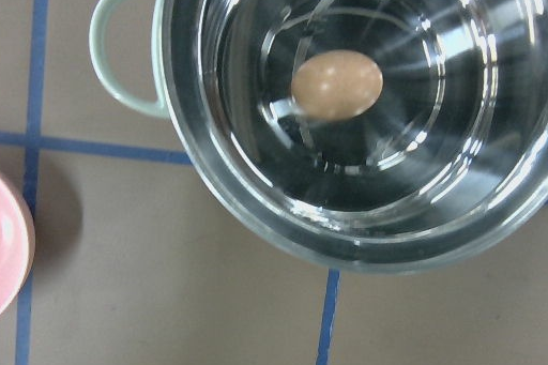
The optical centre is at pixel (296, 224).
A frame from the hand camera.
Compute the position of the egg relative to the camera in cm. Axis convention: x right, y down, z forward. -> (2.6, -8.7, 30.5)
